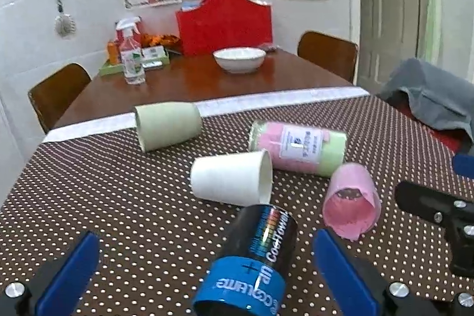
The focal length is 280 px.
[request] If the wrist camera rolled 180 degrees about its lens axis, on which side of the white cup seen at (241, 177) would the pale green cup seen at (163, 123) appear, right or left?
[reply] Right.
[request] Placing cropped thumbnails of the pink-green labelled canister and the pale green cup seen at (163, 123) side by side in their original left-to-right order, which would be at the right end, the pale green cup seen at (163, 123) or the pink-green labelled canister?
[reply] The pink-green labelled canister.
